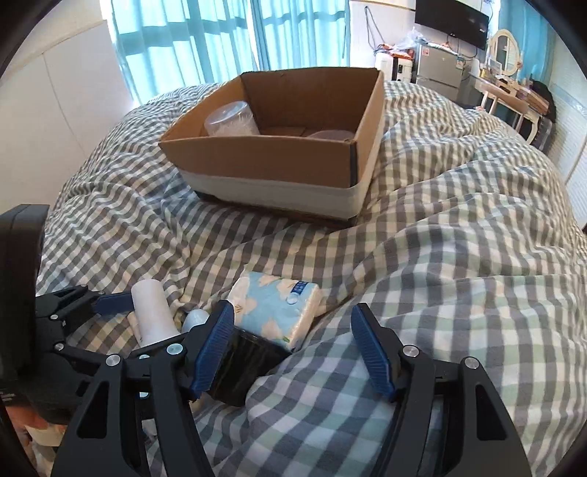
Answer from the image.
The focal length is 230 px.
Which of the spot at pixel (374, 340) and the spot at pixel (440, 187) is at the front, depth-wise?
spot at pixel (374, 340)
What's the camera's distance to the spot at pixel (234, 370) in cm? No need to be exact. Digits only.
12
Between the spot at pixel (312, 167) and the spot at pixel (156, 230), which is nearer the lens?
spot at pixel (312, 167)
